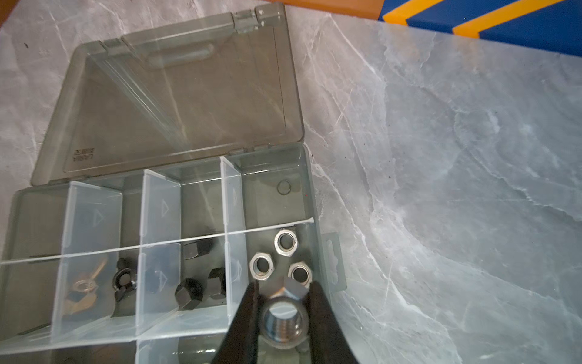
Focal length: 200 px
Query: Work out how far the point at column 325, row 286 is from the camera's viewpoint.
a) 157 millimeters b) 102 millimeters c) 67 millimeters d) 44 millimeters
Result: a)
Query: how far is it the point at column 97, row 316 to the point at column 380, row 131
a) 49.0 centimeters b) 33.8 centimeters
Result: b)
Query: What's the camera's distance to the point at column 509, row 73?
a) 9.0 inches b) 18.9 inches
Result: a)
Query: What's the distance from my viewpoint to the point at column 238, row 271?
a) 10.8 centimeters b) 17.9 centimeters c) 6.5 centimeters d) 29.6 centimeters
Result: b)
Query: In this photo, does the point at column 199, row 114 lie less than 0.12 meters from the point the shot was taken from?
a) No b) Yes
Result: a)
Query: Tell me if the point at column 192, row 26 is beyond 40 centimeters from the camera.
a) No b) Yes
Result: a)
